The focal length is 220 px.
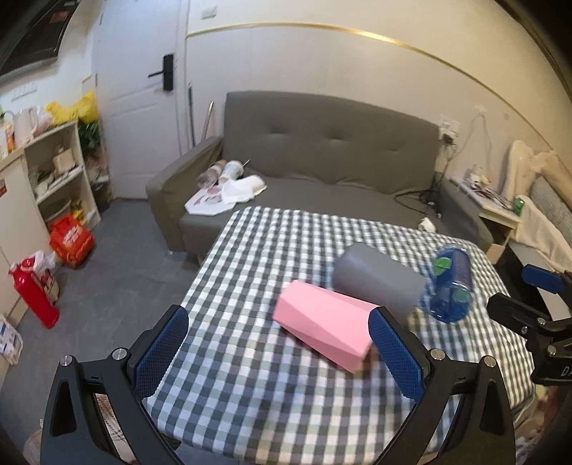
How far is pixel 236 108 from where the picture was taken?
0.957 m

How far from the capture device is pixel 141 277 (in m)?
0.911

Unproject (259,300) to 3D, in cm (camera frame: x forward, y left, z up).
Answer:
(25.4, 2.3, -6.5)

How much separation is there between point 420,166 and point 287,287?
113.2cm

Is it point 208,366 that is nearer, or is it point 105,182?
point 208,366

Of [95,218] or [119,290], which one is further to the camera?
[95,218]

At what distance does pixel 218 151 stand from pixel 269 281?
1.002 metres

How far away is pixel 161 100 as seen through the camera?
3.337 ft

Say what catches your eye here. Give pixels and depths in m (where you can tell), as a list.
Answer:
- pink faceted cup (327, 323): 0.179 m
- blue bottle (448, 290): 0.204 m
- grey sofa (321, 171): 1.043 m
- table (257, 393): 0.167 m
- red extinguisher (34, 297)
- grey round cup (378, 282): 0.207 m

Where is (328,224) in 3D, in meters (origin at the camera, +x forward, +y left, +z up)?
(0.390, -0.090, 0.038)

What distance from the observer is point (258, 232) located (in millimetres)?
362

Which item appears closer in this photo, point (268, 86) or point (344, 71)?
point (344, 71)

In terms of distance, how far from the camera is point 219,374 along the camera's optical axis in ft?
0.587

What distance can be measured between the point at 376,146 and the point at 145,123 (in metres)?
1.433

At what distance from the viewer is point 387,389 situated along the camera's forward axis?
0.165 metres

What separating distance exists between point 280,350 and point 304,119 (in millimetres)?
1036

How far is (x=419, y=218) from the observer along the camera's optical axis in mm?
850

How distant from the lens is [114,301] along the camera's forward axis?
0.782m
